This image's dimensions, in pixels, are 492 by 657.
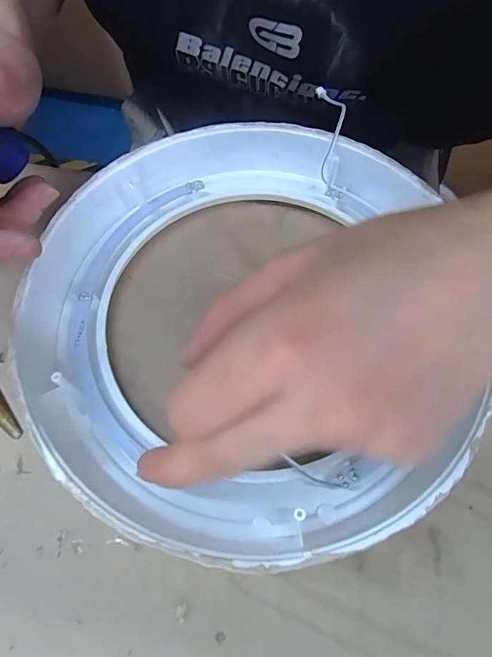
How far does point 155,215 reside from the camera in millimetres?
233

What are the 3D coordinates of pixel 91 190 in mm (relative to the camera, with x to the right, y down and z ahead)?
(-81, -73, 216)

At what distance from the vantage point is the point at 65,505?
7.28 inches

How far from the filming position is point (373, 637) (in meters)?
0.165

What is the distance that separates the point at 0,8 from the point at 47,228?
0.113 m

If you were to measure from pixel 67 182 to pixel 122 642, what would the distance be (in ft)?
0.785

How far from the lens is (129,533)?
0.496 feet

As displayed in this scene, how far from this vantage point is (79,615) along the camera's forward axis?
16.9 centimetres

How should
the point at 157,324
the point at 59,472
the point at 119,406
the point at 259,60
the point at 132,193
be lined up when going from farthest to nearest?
1. the point at 259,60
2. the point at 132,193
3. the point at 157,324
4. the point at 119,406
5. the point at 59,472

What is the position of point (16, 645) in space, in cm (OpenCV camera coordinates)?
(-8.5, 11.8, 16.6)

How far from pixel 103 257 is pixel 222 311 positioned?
0.328 ft

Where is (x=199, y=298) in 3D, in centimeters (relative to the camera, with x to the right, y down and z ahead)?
(-2.4, -1.7, 21.9)

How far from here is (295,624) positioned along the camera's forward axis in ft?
0.550

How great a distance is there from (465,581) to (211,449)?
0.400 feet

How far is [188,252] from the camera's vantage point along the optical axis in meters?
0.234

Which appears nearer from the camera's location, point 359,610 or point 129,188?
point 359,610

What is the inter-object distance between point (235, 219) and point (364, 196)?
8.0 centimetres

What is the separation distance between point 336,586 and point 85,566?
101 mm

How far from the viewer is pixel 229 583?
0.173 meters

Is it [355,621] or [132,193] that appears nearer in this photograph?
[355,621]

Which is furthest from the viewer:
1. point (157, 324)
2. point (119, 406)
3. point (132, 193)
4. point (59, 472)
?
point (132, 193)

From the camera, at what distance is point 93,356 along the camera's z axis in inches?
7.87

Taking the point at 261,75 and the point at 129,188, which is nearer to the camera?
the point at 129,188
